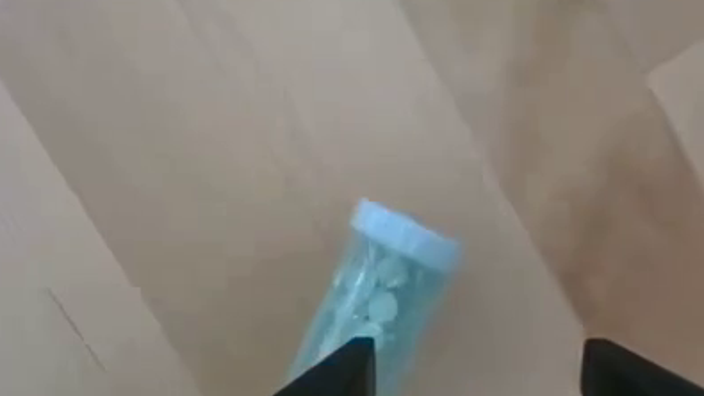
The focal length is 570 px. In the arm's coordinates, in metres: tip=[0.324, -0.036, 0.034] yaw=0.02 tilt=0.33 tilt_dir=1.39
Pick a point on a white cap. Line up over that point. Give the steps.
White cap: at (403, 236)
Going straight down, the gripper lands at: (455, 329)
Gap right in the image ≈ -0.015 m
Gap up in the image ≈ 0.024 m
Image right, in the arm's axes = (cos(yaw), sin(yaw)) = (cos(0.02), sin(0.02)) = (1.000, 0.020)
Image up, in the arm's axes = (-sin(yaw), cos(yaw)) = (-0.020, 1.000)
Move = gap right · image right + gap up · image up = -0.015 · (1.000, 0.020) + 0.024 · (-0.020, 1.000) = (-0.015, 0.024) m
New position = tip + move = (0.324, -0.036) + (-0.015, 0.024) = (0.309, -0.012) m
Length of the move = √((-0.015)² + 0.024²) = 0.028 m
Lined up to begin with (within 0.02 m)? 0.028 ≥ 0.02, so no
